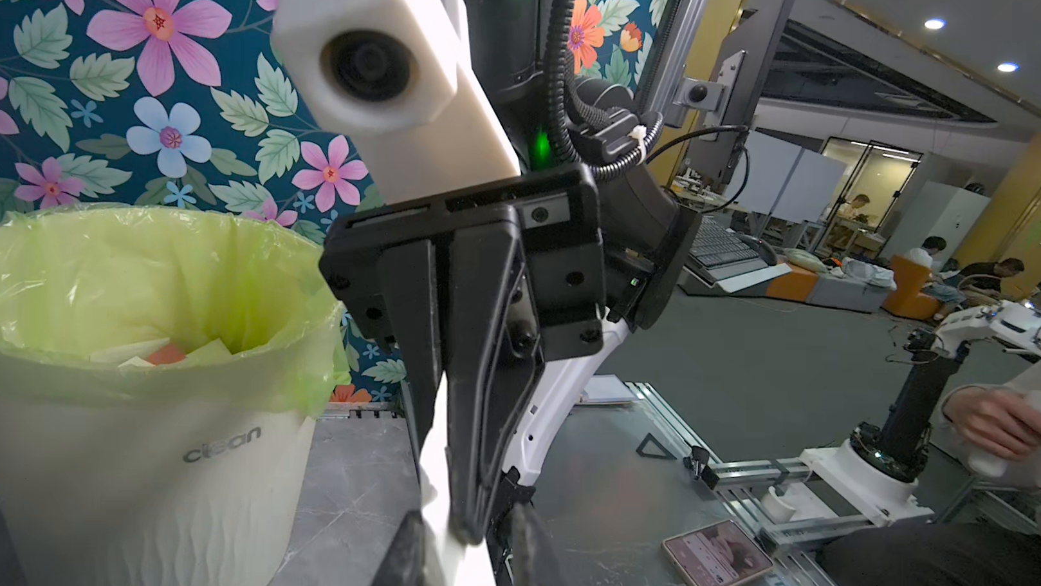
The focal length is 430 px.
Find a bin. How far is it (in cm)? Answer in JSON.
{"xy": [147, 463], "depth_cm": 27.8}
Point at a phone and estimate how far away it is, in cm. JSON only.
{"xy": [718, 557], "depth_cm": 62.9}
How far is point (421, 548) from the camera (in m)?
0.083
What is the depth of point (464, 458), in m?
0.105
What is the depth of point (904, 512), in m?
0.745
